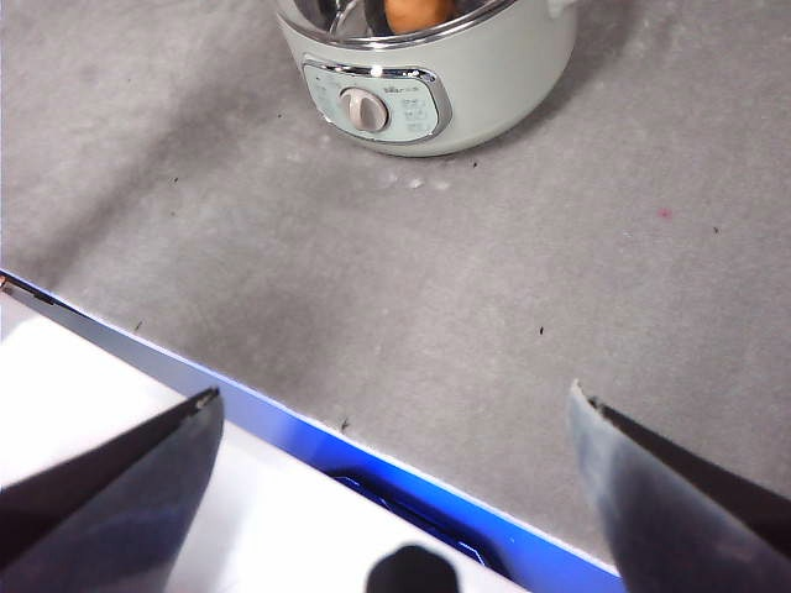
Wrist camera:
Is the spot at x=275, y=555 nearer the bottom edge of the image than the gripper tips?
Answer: Yes.
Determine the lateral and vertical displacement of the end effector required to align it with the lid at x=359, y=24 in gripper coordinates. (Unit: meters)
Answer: Left 0.040 meters, then up 0.116 meters.
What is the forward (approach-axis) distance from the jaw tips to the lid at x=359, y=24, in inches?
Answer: Roughly 16.9 inches.
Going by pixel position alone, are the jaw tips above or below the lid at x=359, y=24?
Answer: Below.
